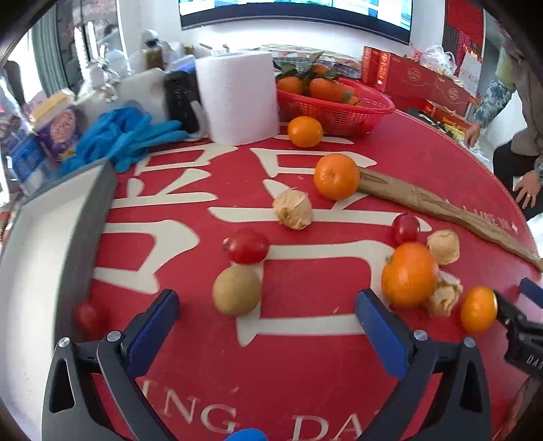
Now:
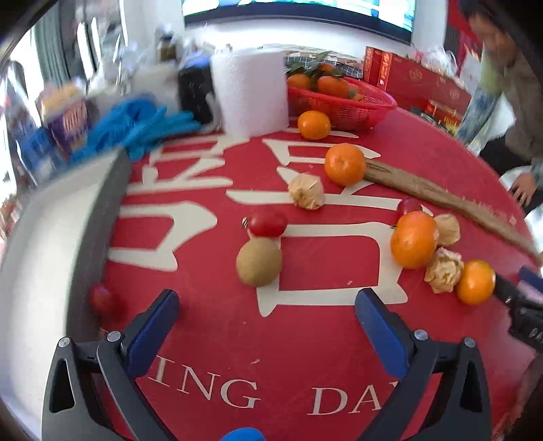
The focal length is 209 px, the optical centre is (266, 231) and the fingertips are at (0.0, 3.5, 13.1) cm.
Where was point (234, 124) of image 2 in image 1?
[221, 132]
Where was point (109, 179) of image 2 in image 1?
[94, 192]
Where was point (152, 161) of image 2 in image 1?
[138, 173]
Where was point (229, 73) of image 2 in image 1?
[215, 78]
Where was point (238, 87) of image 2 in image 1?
[225, 92]
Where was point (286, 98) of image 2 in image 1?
[276, 102]
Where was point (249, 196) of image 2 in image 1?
[232, 213]
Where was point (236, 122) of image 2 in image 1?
[223, 130]
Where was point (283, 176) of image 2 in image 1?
[270, 190]
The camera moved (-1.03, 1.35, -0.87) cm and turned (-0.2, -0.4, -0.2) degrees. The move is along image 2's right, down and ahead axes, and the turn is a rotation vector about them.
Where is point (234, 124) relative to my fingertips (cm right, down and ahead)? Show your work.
In image 1: (221, 132)
Lens distortion: too large to triangulate
Depth ≈ 21.0 cm
Right of the camera ≈ -3.6 cm
Down from the camera ≈ -11.9 cm
Offset = (right, down, depth) - fingertips = (-3.6, -11.9, 21.0) - (0.0, 3.5, 13.1) = (-3.6, -15.4, 7.9) cm
Between the fingers? no
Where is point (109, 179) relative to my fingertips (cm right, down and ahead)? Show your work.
In image 1: (94, 192)
Lens distortion: too large to triangulate
Depth ≈ 14.3 cm
Right of the camera ≈ -14.0 cm
Down from the camera ≈ -4.6 cm
Offset = (right, down, depth) - fingertips = (-14.0, -4.6, 14.3) - (0.0, 3.5, 13.1) = (-14.0, -8.1, 1.2) cm
Between the fingers? no
